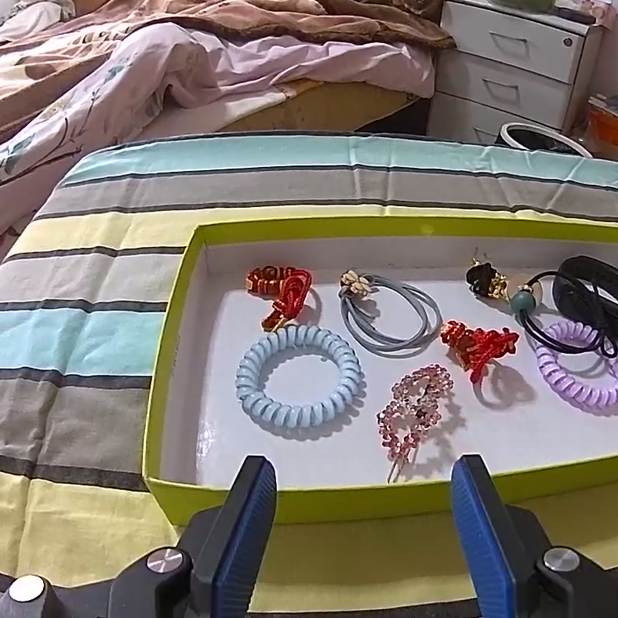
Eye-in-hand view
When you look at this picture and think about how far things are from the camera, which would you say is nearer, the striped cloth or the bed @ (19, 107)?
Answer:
the striped cloth
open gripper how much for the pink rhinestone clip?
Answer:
2.2cm
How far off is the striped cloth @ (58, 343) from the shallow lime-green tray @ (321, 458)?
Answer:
15.0cm
